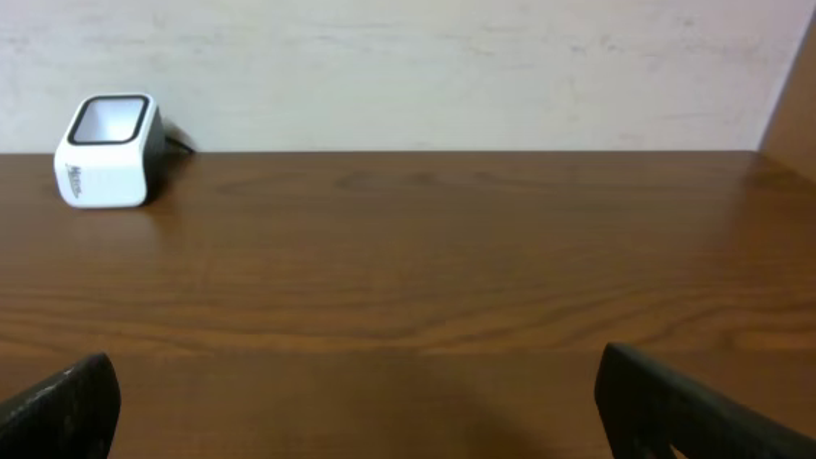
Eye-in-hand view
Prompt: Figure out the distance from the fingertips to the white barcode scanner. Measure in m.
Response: 0.446 metres

